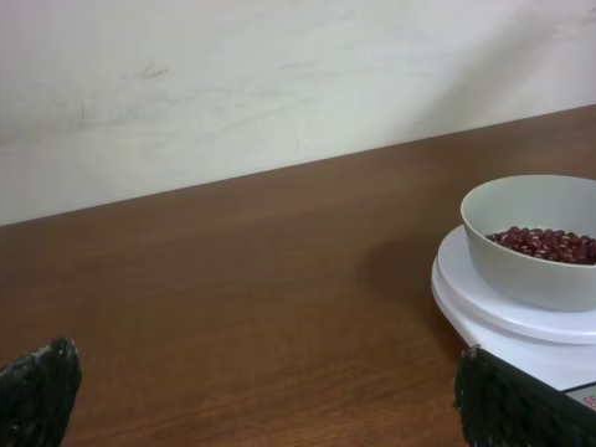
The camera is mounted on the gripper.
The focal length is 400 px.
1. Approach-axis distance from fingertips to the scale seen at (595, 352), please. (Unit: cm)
Close to 11.8 centimeters.
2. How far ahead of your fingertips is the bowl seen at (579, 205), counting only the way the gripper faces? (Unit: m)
Close to 0.212 meters.
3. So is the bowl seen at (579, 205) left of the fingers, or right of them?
Should be right.
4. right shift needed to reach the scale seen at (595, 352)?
yes
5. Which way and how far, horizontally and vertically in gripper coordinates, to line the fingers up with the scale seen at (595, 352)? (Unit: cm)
Move 20.0 centimeters right and 10.8 centimeters down.
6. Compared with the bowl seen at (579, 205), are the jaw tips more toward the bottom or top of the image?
The jaw tips are nearer the bottom of the image than the bowl seen at (579, 205).
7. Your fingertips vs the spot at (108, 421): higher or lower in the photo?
In the photo, the fingertips appear higher than the spot at (108, 421).
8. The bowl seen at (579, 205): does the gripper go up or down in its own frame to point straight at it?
It's down.
